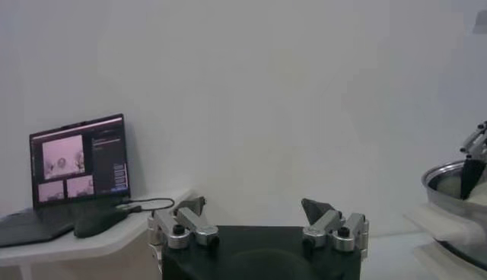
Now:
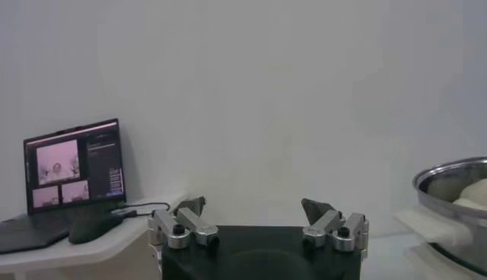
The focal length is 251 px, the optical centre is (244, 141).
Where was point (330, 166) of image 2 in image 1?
[336, 163]
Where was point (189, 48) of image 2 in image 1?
[194, 43]
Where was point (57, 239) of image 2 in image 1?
[62, 233]
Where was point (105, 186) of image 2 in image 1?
[109, 181]
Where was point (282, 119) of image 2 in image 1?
[288, 115]
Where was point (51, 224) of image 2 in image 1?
[56, 218]
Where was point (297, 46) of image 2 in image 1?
[303, 42]
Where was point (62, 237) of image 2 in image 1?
[67, 231]
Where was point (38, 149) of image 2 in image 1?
[44, 144]
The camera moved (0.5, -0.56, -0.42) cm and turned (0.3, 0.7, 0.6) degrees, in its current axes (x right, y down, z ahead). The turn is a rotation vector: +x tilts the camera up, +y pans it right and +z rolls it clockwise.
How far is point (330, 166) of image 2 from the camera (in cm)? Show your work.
Same point in image 1: (336, 163)
Lens distortion: small
Corrected for the turn = (336, 163) rotated by (-0.3, -0.7, -0.6) degrees = (333, 163)
Disparity in x = 333 - 330 = 3 px, too small to triangulate
Estimated depth: about 66.4 cm
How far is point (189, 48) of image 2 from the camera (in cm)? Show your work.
Same point in image 1: (194, 43)
Lens distortion: small
Corrected for the turn = (194, 43) rotated by (-0.3, -0.7, -0.6) degrees = (190, 45)
Disparity in y = 45 - 48 = -3 px, too small to triangulate
Estimated depth: about 72.0 cm
